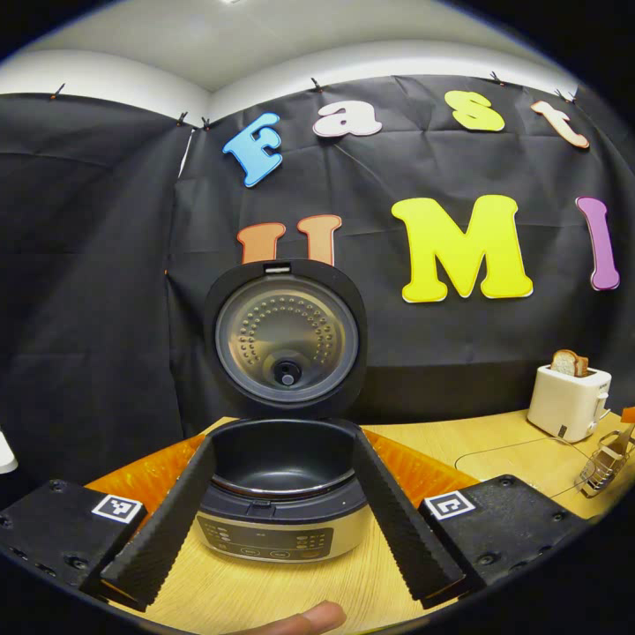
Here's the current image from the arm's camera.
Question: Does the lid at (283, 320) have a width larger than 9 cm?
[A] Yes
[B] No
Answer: A

